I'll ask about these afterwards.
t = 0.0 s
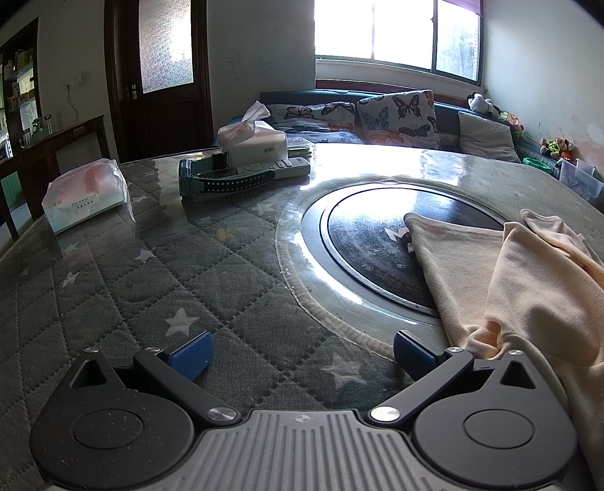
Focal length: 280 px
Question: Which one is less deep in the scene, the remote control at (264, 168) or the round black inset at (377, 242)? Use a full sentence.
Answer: For the remote control at (264, 168) versus the round black inset at (377, 242), closer to the camera is the round black inset.

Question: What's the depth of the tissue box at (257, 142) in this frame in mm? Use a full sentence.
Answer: Measured from the camera, the tissue box at (257, 142) is 360 mm away.

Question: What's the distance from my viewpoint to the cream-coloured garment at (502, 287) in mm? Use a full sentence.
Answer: The picture puts the cream-coloured garment at (502, 287) at a depth of 159 mm.

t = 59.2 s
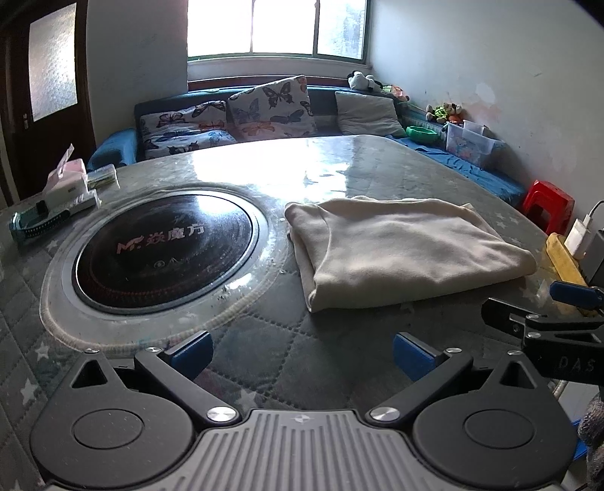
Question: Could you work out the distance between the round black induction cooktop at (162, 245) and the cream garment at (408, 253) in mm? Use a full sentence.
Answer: The distance from the round black induction cooktop at (162, 245) to the cream garment at (408, 253) is 263 mm.

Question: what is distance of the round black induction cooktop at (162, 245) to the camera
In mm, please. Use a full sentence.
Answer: The round black induction cooktop at (162, 245) has a depth from the camera of 290 mm.

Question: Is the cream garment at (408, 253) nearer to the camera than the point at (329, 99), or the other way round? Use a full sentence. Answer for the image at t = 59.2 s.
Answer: Of the point at (329, 99) and the cream garment at (408, 253), the shallower in depth is the cream garment at (408, 253).

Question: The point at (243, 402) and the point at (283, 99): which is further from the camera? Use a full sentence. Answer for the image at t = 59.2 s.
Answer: Between the point at (243, 402) and the point at (283, 99), the object deeper in the scene is the point at (283, 99).

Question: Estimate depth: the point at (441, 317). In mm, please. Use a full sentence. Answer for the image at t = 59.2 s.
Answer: The picture puts the point at (441, 317) at a depth of 222 mm.

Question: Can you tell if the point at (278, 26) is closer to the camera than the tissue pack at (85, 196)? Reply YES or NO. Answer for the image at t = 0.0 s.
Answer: NO.

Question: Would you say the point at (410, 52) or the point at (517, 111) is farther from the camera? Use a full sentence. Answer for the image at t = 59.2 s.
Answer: Looking at the point at (410, 52) and the point at (517, 111), the one further back is the point at (410, 52).

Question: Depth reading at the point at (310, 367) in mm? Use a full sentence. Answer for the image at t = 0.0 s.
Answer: The camera depth at the point at (310, 367) is 147 mm.

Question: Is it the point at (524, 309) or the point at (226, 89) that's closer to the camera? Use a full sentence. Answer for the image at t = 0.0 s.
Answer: Comparing the point at (524, 309) and the point at (226, 89), the smaller distance from the camera belongs to the point at (524, 309).

